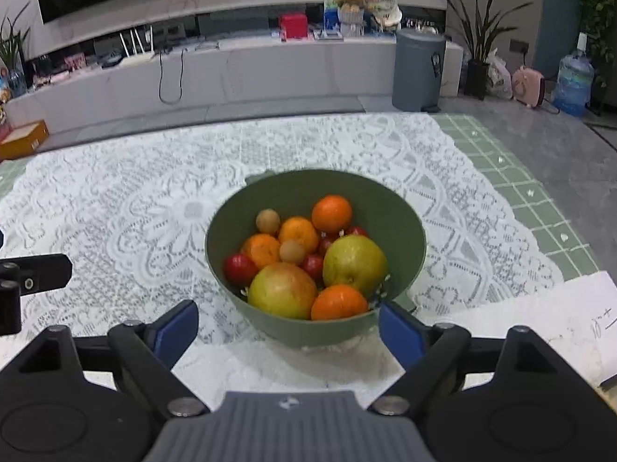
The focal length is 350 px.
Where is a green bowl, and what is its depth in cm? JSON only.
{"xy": [392, 223], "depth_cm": 34.8}
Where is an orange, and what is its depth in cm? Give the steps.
Position in the image: (340, 301)
Opposite edges: (312, 304), (365, 298)
Size in pixels = sqrt((365 - 312)^2 + (304 - 298)^2) = 53 px
Real size: about 4.4 cm
Distance = focal length * real size / size in pixels = 350 * 4.4 / 53 = 29.1 cm
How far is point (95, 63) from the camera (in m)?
1.733
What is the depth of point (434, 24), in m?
1.736
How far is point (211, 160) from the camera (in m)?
0.564
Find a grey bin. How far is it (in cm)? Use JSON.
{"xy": [420, 53], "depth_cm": 140.8}
